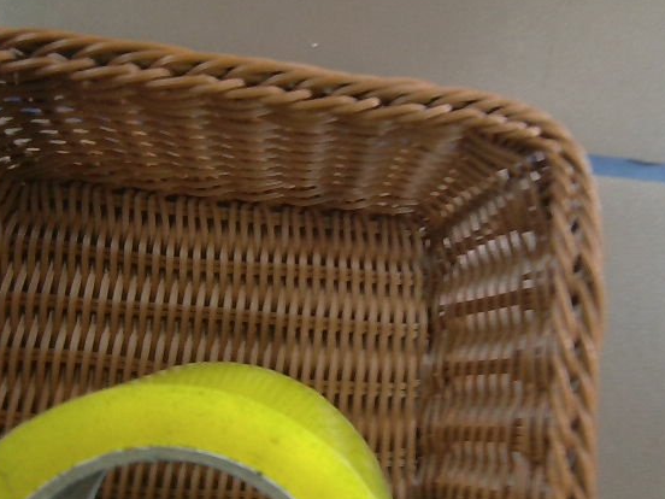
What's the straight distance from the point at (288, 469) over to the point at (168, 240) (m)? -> About 0.135 m
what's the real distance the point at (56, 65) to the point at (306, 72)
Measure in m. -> About 0.079 m
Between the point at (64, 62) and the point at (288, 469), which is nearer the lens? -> The point at (288, 469)
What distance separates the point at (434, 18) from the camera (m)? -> About 0.268 m
